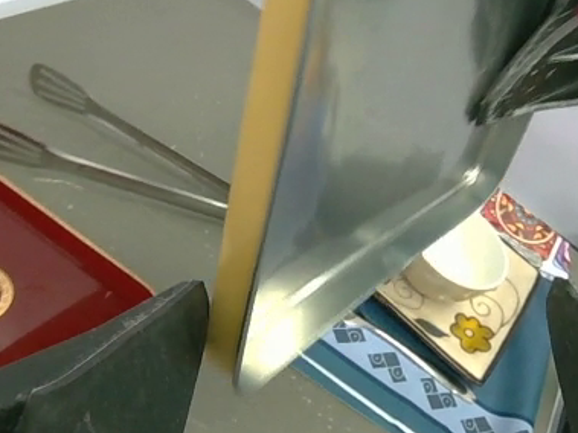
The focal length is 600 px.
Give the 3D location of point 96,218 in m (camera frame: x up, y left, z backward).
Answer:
(-0.002, 0.165, -0.545)

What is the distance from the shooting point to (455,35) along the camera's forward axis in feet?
0.60

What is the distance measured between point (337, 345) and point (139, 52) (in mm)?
409

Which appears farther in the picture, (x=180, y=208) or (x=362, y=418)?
(x=180, y=208)

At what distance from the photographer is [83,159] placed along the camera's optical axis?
0.58 metres

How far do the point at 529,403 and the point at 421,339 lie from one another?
0.415 ft

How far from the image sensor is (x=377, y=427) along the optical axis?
50.6cm

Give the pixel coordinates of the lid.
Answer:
(378, 112)

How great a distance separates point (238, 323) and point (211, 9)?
2.483ft

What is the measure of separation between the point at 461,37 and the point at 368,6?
6.3 centimetres

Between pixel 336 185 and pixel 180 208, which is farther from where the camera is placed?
pixel 180 208

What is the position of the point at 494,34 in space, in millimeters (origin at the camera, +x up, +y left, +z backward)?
(66, -75, -208)

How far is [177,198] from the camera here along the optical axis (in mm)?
589

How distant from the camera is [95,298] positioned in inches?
19.37

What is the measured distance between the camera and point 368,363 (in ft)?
1.77

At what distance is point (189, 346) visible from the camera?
0.463ft

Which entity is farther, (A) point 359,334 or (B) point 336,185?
(A) point 359,334

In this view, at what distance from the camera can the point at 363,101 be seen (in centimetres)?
16.0
